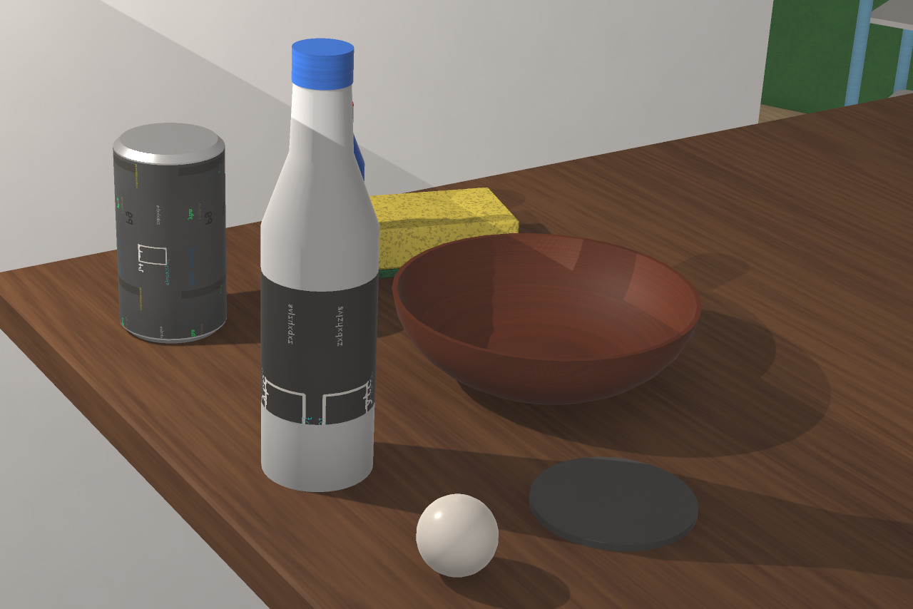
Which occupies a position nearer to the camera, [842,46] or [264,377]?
[264,377]

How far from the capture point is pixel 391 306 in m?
1.109

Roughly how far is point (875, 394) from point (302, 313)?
0.374 metres

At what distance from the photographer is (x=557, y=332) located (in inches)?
42.19

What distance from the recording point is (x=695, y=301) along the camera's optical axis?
100.9 centimetres

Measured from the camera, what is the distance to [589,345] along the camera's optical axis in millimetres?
1058

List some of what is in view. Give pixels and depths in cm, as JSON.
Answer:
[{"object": "coaster", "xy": [613, 503], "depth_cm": 88.9}, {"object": "ball", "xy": [457, 535], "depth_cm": 80.5}]

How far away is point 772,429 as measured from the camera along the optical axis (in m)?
0.979

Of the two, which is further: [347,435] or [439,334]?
[439,334]

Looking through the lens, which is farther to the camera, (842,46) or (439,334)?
(842,46)

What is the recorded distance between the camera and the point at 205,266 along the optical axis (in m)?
1.029

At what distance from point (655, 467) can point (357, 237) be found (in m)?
0.214

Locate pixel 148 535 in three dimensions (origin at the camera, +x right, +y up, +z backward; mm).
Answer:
(-296, -222, -1642)

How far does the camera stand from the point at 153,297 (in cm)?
102.8

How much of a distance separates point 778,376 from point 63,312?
44.7cm

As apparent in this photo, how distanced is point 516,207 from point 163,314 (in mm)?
340

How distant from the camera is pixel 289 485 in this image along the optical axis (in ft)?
2.937

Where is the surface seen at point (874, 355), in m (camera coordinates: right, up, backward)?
(0.263, -0.032, -1.075)
